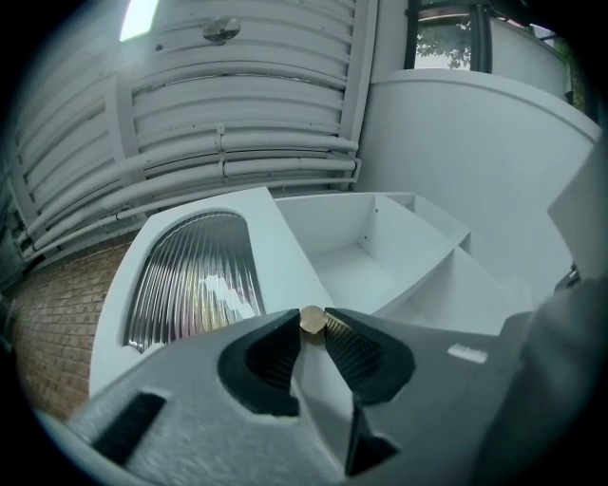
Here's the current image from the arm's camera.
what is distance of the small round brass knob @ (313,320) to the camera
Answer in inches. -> 4.1 in
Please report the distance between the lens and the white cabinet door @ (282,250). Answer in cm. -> 16.6 cm
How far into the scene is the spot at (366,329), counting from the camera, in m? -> 0.068 m
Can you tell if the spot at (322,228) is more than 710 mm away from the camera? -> no
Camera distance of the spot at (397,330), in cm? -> 6.0 cm
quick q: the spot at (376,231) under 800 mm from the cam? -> yes
